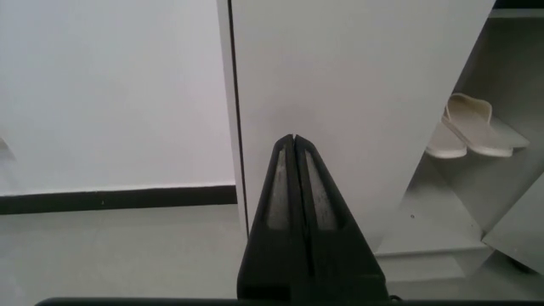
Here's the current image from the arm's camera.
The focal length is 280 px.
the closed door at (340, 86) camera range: 325 millimetres.
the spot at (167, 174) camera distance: 816 millimetres.
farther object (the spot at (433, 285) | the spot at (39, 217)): The spot at (39, 217).
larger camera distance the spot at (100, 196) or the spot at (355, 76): The spot at (100, 196).
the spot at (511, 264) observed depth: 756 millimetres.
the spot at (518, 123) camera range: 554 millimetres.
